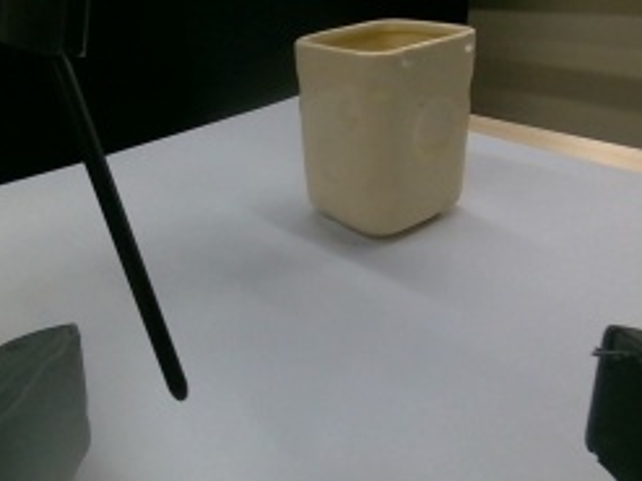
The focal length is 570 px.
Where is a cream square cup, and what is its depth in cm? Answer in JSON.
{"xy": [383, 71], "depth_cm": 28.6}
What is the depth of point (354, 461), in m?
0.210
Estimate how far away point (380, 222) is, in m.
0.336
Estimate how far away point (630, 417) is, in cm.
8.2
